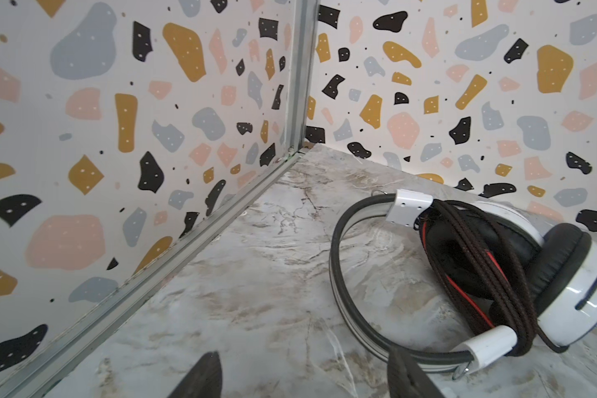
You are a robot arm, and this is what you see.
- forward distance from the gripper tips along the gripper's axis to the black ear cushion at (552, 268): 10.2 cm
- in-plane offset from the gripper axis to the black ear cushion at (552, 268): 18.5 cm right, 4.0 cm down
